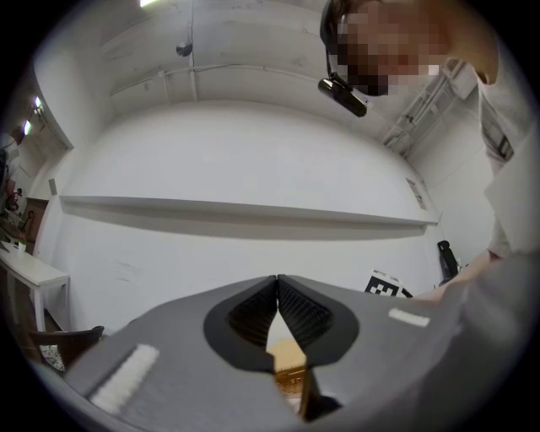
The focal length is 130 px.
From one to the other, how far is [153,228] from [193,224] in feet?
0.94

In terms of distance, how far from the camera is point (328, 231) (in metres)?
0.88

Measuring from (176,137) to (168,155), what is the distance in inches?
9.37

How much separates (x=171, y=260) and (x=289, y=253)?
27.97 inches

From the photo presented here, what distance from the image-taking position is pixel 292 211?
755 millimetres

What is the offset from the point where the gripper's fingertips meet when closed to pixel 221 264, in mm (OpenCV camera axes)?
(-289, 228, 549)

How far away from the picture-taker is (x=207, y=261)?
0.65 m

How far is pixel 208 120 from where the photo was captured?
0.99m

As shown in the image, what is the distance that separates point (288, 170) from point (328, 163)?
412 mm

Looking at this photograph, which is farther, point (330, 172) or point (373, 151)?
point (373, 151)

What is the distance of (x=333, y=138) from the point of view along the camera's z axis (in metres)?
1.24

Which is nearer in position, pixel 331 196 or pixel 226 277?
pixel 226 277

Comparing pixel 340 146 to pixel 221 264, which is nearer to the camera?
pixel 221 264

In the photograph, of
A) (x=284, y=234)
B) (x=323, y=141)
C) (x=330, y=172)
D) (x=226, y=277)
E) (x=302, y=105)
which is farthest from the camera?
(x=302, y=105)

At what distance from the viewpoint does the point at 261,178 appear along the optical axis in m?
0.77

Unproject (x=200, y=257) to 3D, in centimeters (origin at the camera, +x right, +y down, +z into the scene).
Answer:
(-40.6, 24.8, 65.0)

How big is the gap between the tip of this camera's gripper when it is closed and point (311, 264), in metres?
0.74

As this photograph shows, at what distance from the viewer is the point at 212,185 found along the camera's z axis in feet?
2.24

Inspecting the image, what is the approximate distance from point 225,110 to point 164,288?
1665mm

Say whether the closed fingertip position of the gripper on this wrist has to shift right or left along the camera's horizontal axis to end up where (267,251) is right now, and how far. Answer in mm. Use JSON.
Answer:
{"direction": "left", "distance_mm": 36}

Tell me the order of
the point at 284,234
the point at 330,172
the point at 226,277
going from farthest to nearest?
1. the point at 330,172
2. the point at 284,234
3. the point at 226,277

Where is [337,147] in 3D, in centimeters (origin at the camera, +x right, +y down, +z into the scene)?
(69.6, -70.9, 115.9)

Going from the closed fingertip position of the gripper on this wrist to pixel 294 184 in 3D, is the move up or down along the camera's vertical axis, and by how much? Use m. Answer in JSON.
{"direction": "up", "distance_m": 0.247}

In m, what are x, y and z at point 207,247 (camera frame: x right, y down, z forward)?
(-0.376, 0.194, 0.682)

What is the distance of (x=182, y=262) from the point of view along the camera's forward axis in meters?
0.61

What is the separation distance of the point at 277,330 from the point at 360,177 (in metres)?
1.33

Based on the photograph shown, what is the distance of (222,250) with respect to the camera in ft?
2.28
